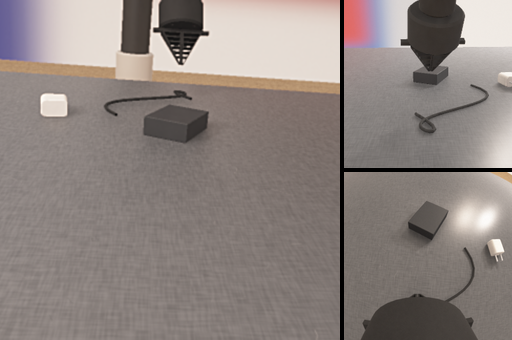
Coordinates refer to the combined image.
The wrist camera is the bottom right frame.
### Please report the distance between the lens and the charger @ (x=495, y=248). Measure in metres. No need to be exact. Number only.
0.20

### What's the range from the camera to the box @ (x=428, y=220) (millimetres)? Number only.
205

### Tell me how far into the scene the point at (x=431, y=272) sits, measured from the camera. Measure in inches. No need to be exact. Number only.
8

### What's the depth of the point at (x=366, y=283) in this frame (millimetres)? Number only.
173

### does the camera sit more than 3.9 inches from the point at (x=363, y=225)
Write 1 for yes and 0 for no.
1

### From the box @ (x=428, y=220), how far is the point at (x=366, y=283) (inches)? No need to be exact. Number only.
7

